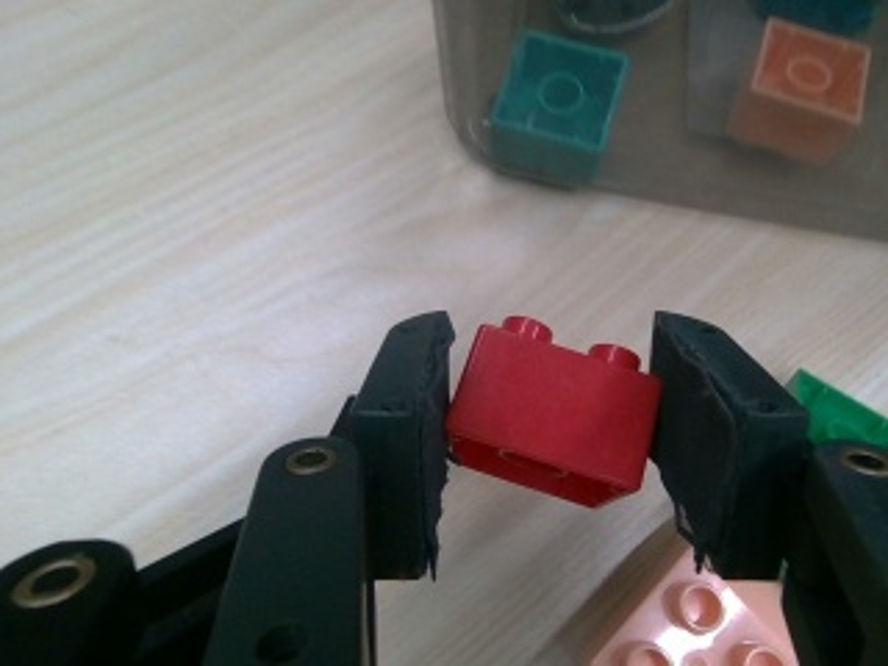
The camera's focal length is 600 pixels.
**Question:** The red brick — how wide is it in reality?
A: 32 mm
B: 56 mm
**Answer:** A

